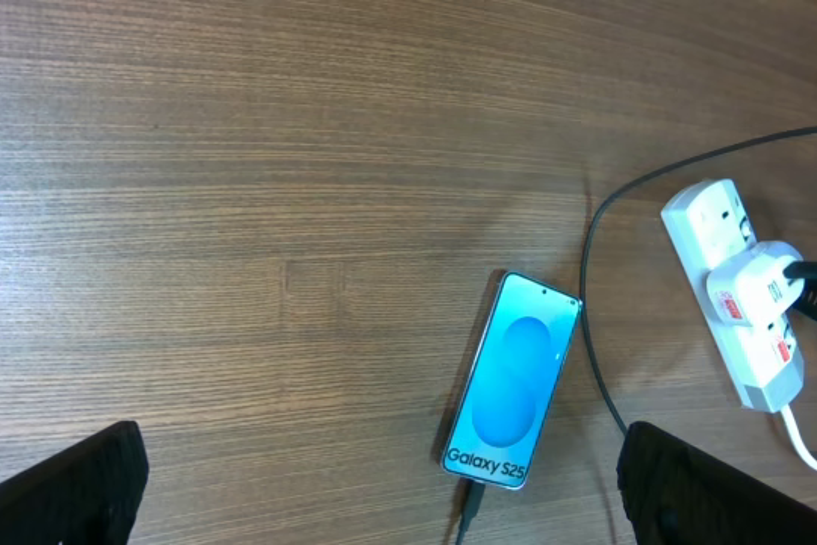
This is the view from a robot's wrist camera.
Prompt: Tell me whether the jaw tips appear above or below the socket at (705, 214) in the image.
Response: Below

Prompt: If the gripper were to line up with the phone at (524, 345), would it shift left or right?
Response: Right

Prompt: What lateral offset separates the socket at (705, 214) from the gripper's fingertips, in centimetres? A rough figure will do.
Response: Right by 24 centimetres

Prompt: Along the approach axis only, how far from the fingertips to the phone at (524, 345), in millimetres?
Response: 220 millimetres

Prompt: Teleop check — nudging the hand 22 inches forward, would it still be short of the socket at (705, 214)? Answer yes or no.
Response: No

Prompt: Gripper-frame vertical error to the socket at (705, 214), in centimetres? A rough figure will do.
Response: Down by 5 centimetres

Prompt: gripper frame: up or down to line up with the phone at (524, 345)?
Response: Down

